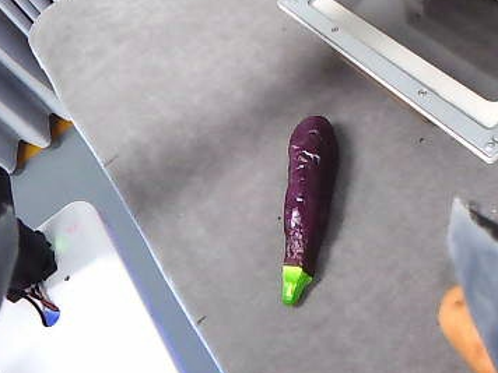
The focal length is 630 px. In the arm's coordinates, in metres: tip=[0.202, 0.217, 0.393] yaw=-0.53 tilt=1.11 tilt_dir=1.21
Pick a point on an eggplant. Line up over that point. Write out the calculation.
Eggplant: pixel (308, 199)
Going straight down, the gripper lands: below the picture
Error right in the picture ≈ -0.055 m
Error up in the picture ≈ 0.226 m
Picture right, in the arm's axes = (cos(yaw), sin(yaw)) = (cos(-0.53), sin(-0.53)) = (0.863, -0.506)
Picture up, in the arm's axes = (-sin(yaw), cos(yaw)) = (0.506, 0.863)
Move = error right * picture right + error up * picture up = -0.055 * (0.863, -0.506) + 0.226 * (0.506, 0.863) = (0.067, 0.223) m
Target = tip + move = (0.202, 0.217) + (0.067, 0.223) = (0.269, 0.440) m
Distance to move = sqrt(0.067^2 + 0.223^2) = 0.233 m
Lined up to begin with (within 0.02 m)? 0.233 >= 0.02, so no
